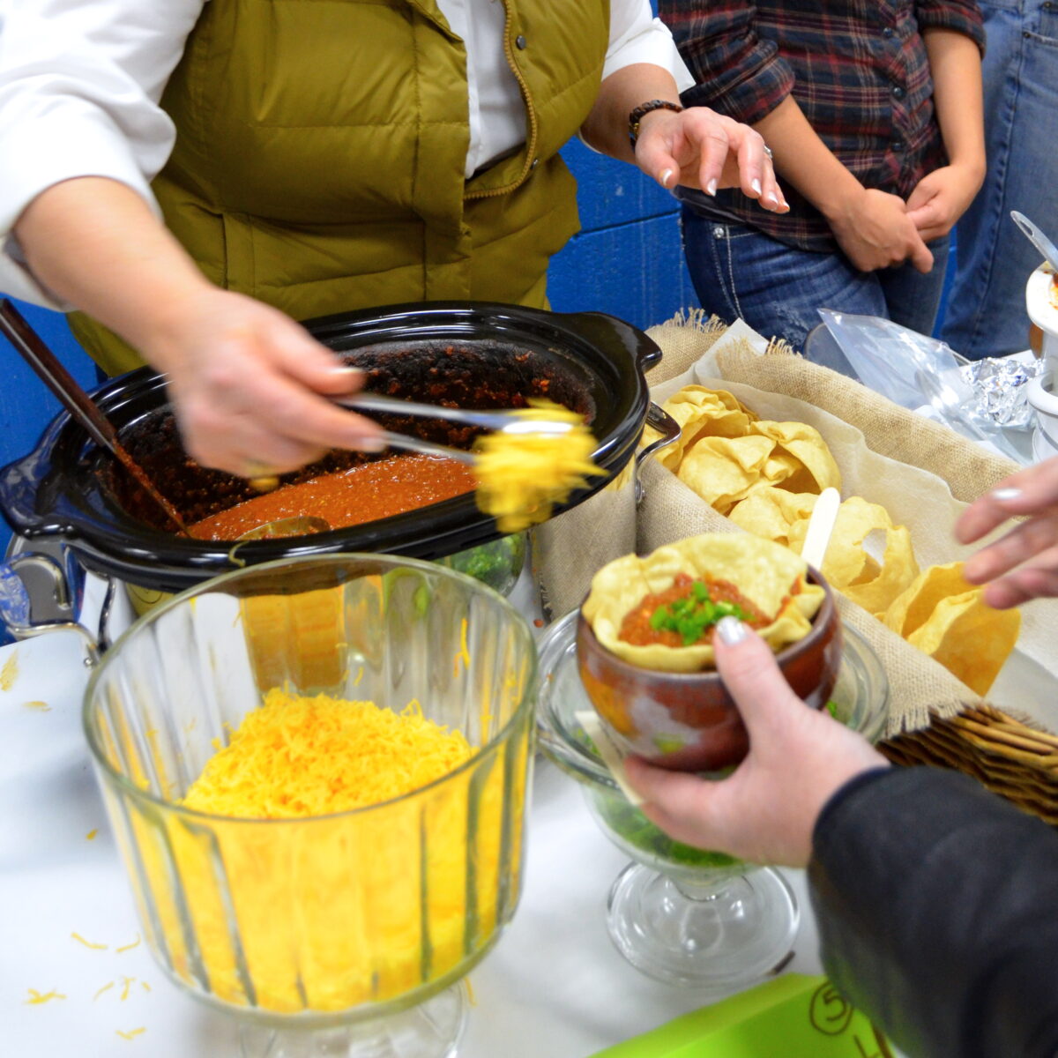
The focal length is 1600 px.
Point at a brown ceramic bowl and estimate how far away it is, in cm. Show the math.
Position in the image: (699, 697)
Edge pixels: (599, 716), (839, 666)
Apparent span = √((839 − 599)² + (716 − 666)²) = 245 px
Real span ≈ 11.6 cm
Depth = focal length × real span ÷ apparent span = 1600 × 11.6 ÷ 245 = 75.8 cm
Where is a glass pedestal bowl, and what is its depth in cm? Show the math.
Position in the image: (671, 874)
Edge pixels: (576, 614), (734, 988)
Apparent span = √((734 − 576)² + (988 − 614)²) = 406 px
Real span ≈ 21.6 cm
Depth = focal length × real span ÷ apparent span = 1600 × 21.6 ÷ 406 = 85.1 cm
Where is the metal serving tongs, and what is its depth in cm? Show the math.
Position in the image: (451, 416)
Edge pixels: (335, 401), (568, 430)
Apparent span = √((568 − 335)² + (430 − 401)²) = 235 px
Real span ≈ 12.5 cm
Depth = focal length × real span ÷ apparent span = 1600 × 12.5 ÷ 235 = 85.1 cm
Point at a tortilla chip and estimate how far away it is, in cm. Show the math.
Position in the image: (698, 561)
Edge pixels: (582, 609), (816, 584)
Apparent span = √((816 − 582)² + (609 − 584)²) = 235 px
Real span ≈ 11.8 cm
Depth = focal length × real span ÷ apparent span = 1600 × 11.8 ÷ 235 = 80.3 cm
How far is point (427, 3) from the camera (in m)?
1.102
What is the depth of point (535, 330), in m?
1.117
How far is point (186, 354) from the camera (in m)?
0.842
